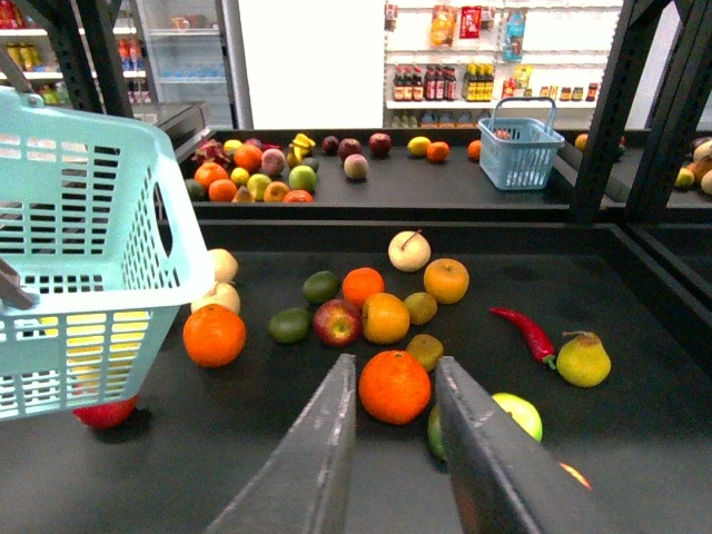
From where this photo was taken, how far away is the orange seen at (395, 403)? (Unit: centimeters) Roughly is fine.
Close to 57 cm.

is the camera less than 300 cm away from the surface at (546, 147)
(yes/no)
Yes

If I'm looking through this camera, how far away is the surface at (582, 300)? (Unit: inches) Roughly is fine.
33 in.

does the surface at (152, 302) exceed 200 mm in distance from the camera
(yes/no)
Yes

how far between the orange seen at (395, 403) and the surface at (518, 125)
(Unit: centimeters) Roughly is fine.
I get 130 cm.

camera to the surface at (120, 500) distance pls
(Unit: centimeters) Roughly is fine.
The camera is 52 cm from the surface at (120, 500).

